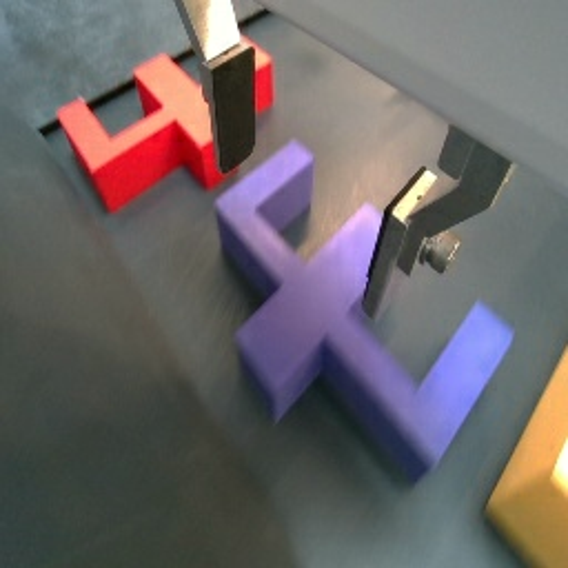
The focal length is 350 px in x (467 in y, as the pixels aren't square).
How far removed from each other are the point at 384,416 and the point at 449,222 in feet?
0.28

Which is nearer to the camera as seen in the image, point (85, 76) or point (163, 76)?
point (163, 76)

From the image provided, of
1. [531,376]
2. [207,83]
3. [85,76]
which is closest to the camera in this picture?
[207,83]

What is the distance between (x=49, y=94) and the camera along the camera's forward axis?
28.8 cm

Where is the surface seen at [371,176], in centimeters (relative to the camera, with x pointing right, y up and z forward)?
(7.2, 6.3, 26.5)

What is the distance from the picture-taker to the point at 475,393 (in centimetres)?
15.5

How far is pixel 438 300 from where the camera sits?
0.21m

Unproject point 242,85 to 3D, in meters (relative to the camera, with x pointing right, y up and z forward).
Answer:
(-0.014, 0.063, 0.144)

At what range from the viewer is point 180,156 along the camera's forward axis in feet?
0.88

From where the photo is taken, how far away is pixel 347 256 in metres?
0.19

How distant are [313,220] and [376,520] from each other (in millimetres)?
145

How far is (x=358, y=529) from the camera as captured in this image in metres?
0.16

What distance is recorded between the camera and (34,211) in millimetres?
197

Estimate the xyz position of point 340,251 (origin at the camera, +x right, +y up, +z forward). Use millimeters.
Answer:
(35, 14, 192)

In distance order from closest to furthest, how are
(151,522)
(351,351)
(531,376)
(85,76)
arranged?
(151,522) → (351,351) → (531,376) → (85,76)

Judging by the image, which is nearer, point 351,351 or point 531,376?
point 351,351

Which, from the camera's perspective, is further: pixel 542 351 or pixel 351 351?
pixel 542 351

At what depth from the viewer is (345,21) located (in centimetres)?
6.3

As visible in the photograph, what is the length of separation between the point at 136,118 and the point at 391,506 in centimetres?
29.1

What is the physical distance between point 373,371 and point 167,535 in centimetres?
9.9

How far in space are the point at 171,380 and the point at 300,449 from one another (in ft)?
0.23

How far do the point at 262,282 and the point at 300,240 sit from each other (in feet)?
0.15

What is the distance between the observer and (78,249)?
7.81 inches
